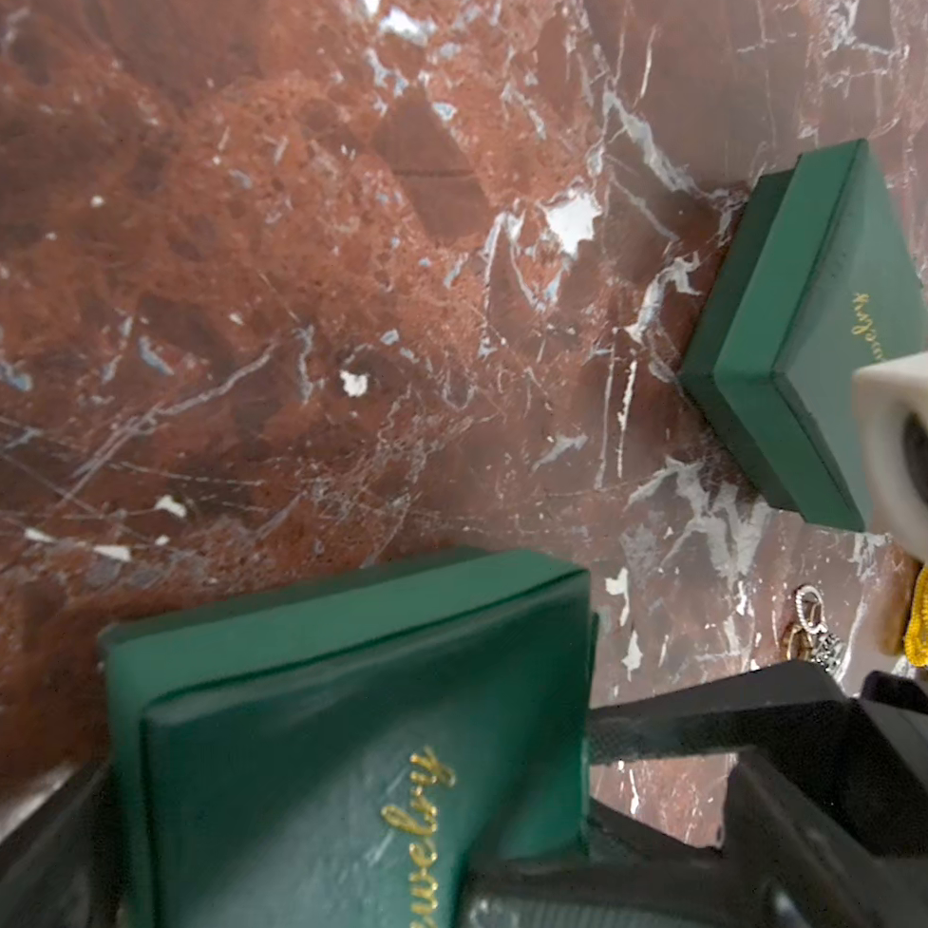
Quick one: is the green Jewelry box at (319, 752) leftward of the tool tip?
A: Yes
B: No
A
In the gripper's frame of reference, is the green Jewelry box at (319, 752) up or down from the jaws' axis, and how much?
Up by 0.7 cm.
